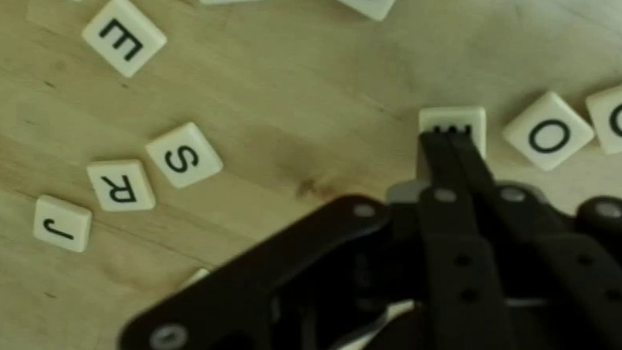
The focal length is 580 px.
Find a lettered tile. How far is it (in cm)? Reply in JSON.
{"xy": [548, 132], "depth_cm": 16.8}
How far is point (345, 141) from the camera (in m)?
0.18
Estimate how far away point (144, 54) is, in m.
0.17
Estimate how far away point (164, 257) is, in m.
0.21
